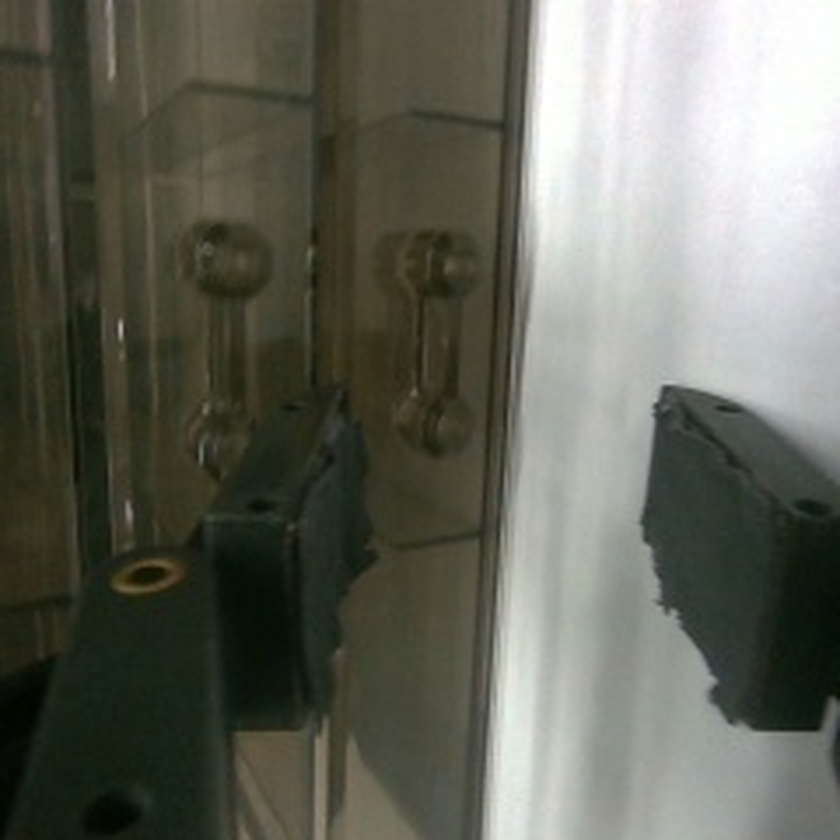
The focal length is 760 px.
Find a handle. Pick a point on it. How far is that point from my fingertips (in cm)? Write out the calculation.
Where the fingertips would meet: pixel (503, 464), depth ≈ 11.2 cm
Handle: pixel (435, 264), depth ≈ 12.1 cm
Forward = object depth - fingertip depth = 12.1 - 11.2 = 0.9 cm
Right of the fingertips ≈ -1.0 cm
Down from the fingertips ≈ -3.1 cm
Straight-line distance = √(forward² + right² + down²) = √(0.9² + (-1.0)² + (-3.1)²) = 3.4 cm
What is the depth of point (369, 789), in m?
0.137
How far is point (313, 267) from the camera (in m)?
0.112
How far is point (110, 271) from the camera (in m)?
0.098
